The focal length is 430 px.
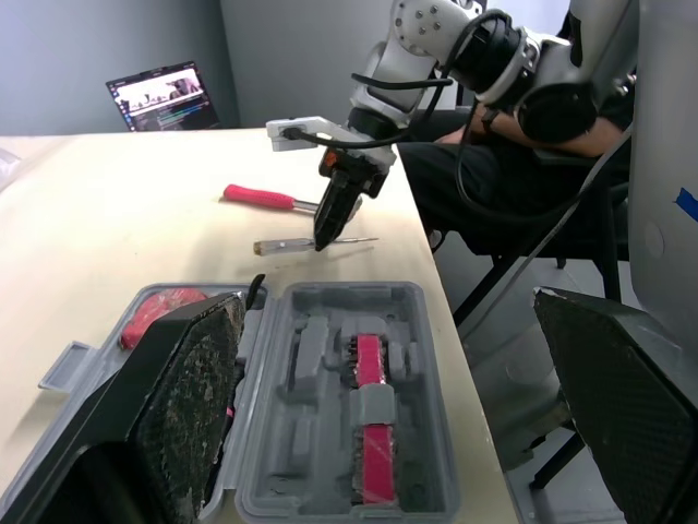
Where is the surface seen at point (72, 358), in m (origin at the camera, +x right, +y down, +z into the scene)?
(-0.194, 0.066, 0.294)

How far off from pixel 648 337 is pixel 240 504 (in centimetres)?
21.5

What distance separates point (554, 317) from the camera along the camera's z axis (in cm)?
9.5

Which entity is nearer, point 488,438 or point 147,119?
point 488,438

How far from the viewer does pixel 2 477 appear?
25.0 centimetres

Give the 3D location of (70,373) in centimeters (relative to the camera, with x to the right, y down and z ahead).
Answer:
(-19.1, 7.5, 28.6)

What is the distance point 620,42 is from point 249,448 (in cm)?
34.4

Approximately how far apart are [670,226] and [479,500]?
17.6cm

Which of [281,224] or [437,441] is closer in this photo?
[437,441]

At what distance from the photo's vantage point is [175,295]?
347 millimetres

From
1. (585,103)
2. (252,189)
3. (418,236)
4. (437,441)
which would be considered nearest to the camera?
(437,441)

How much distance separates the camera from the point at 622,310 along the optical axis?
77 millimetres

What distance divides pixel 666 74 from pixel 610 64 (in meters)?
0.092

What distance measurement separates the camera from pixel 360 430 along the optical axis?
0.252 m

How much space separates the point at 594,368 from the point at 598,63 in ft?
0.966

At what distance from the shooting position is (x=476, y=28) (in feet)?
1.019

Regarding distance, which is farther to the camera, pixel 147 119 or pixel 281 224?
pixel 147 119

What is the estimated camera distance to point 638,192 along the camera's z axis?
0.806 feet

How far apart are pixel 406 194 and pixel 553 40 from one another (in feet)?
0.777

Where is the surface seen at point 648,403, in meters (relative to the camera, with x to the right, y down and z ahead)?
(0.044, 0.021, 0.064)

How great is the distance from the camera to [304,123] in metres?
0.347

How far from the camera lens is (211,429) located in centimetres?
7.9

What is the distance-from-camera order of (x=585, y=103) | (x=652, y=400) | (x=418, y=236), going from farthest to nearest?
(x=418, y=236) > (x=585, y=103) > (x=652, y=400)
